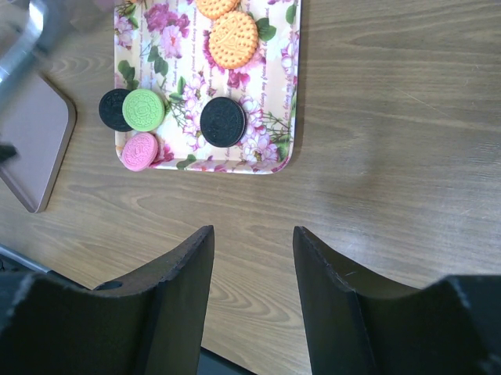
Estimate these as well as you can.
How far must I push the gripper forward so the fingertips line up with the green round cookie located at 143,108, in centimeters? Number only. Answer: 18.6
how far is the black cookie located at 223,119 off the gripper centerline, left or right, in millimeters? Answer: 27 to the left
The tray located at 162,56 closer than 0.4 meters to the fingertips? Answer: Yes.
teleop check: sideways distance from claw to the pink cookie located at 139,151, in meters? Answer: 0.121 to the left
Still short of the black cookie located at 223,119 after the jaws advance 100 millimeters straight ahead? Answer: Yes.
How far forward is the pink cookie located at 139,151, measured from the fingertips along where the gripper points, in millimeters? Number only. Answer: 156
